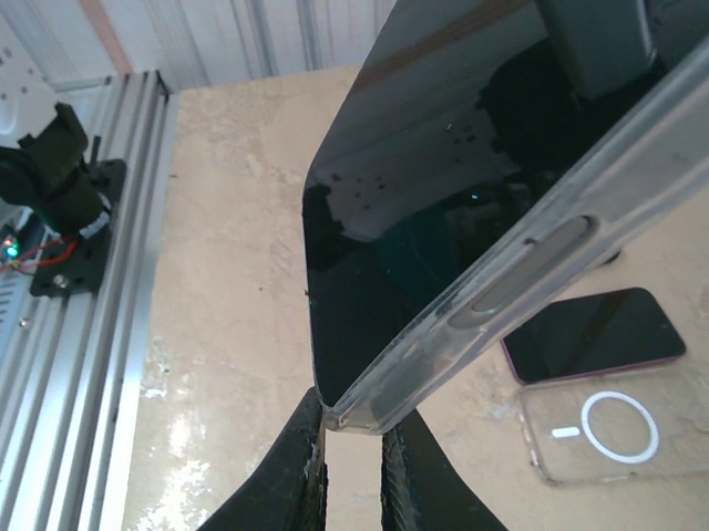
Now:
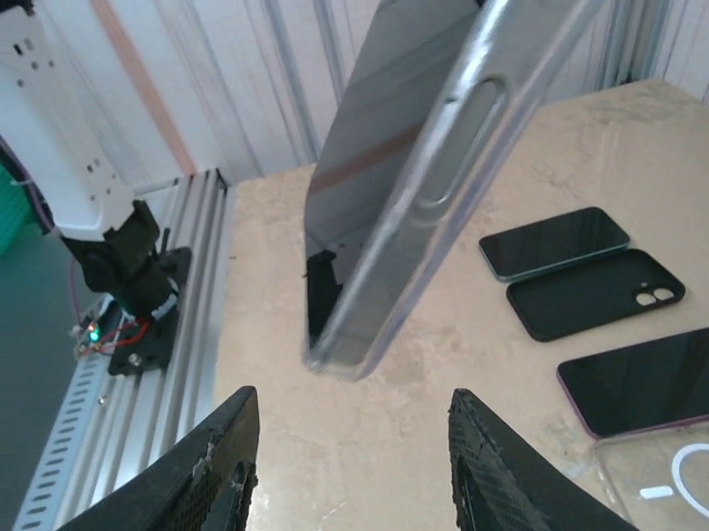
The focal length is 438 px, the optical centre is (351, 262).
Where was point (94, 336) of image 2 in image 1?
[12, 252]
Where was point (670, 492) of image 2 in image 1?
[577, 433]
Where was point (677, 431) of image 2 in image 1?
[591, 380]
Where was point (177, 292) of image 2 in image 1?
[110, 210]
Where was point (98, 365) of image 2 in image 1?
[17, 284]
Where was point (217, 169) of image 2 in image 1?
[157, 72]
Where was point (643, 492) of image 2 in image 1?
[554, 432]
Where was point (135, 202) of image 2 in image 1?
[58, 106]
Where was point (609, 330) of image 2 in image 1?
hidden
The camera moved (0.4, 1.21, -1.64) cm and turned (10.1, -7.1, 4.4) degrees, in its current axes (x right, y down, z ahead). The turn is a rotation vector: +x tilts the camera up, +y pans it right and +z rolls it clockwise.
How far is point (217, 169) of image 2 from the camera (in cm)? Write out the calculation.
Same point in image 1: (157, 72)
Lens distortion: small
Without the rotation = (157, 72) rotated by (-10.1, 7.1, -4.4) degrees = (218, 176)
Disparity in y = 176 - 169 = 7 px, too small to triangulate
Depth ~ 79.0 cm
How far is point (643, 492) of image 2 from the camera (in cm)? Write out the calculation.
Same point in image 1: (554, 432)
Lens distortion: small
Without the rotation = (554, 432) rotated by (-10.1, 7.1, -4.4) degrees = (666, 524)
Disparity in y = 524 - 492 = 32 px
Pixels from centre = 524 - 262 = 262 px
Depth = (focal length * move down - pixels from centre * move ahead) / disparity = (438 * 1.21 - 262 * (-1.64)) / 32 = (529.98 - (-429.68)) / 32 = 959.66 / 32 = 30.0 cm
